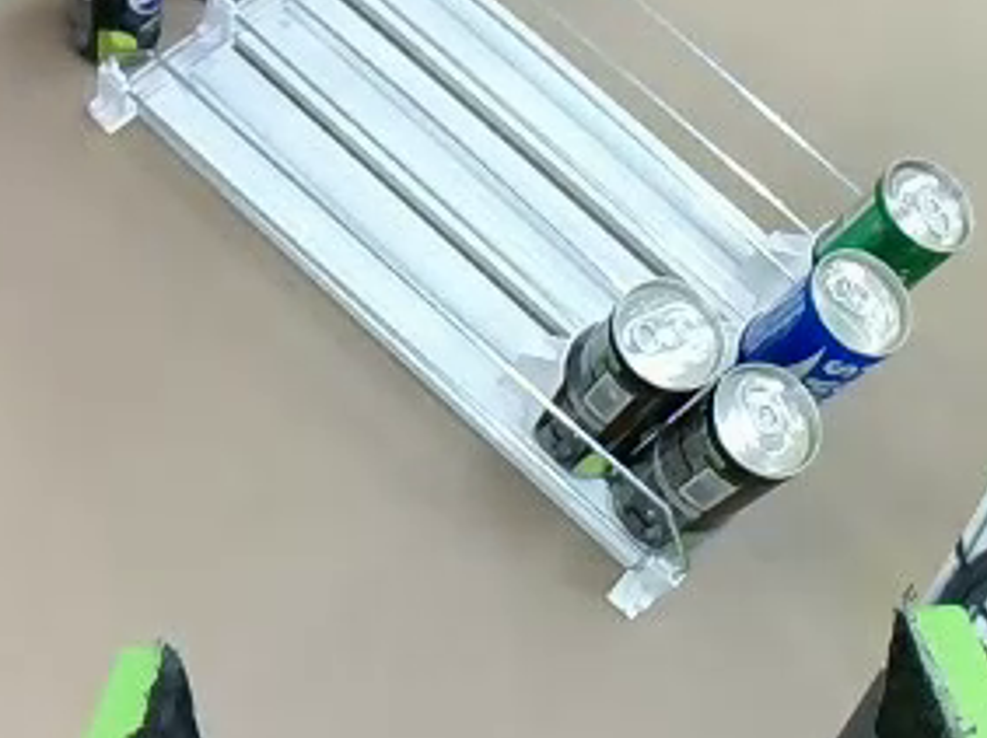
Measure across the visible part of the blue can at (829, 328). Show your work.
Physical span ≈ 4.8 cm
Edge pixels: (794, 291), (868, 370)
Apparent span = √((868 - 794)² + (370 - 291)²) = 108 px
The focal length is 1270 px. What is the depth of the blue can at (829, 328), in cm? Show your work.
Distance from the camera = focal length × physical span / apparent span = 1270 × 4.8 / 108 = 56.4 cm
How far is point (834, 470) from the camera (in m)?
0.668
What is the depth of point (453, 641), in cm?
57.5
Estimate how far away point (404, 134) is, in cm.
67.9
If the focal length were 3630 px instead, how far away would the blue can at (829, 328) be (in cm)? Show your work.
Distance from the camera = focal length × physical span / apparent span = 3630 × 4.8 / 108 = 161.3 cm
